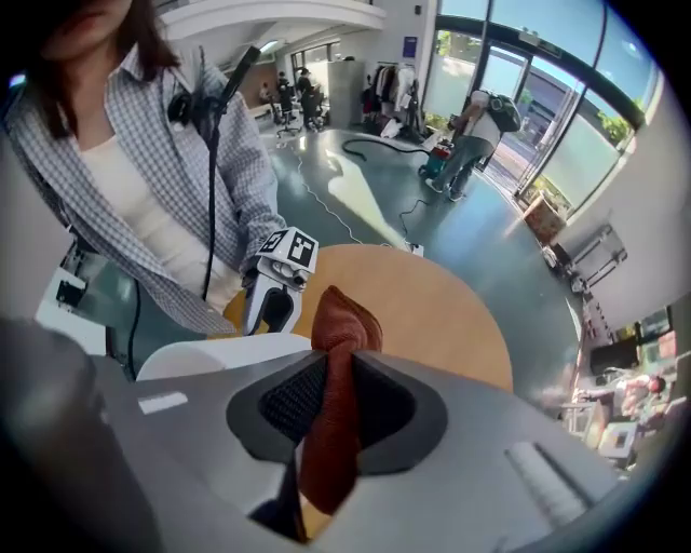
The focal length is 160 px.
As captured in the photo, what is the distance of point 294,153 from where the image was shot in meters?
2.25

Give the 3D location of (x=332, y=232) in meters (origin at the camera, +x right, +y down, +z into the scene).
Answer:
(-0.100, -0.376, 1.511)

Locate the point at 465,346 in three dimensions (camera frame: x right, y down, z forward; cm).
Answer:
(35.9, 21.5, 38.5)

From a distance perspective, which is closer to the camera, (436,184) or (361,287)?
(361,287)

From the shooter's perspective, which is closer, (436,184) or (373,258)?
(373,258)

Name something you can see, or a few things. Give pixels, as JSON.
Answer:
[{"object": "rust-brown cloth", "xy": [343, 325]}]

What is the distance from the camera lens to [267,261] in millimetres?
245

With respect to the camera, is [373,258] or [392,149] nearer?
[373,258]

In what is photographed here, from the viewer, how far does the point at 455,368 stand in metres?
0.36

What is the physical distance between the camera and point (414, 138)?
2577 millimetres

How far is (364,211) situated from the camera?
1.64 m

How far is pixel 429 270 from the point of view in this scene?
498 mm

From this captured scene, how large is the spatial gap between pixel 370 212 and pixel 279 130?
3315mm

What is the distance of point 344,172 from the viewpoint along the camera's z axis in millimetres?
1972

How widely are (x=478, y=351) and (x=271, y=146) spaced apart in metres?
3.73

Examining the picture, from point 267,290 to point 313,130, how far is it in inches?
156.73

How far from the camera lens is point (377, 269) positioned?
1.639 feet

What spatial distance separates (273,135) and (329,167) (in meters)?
2.07
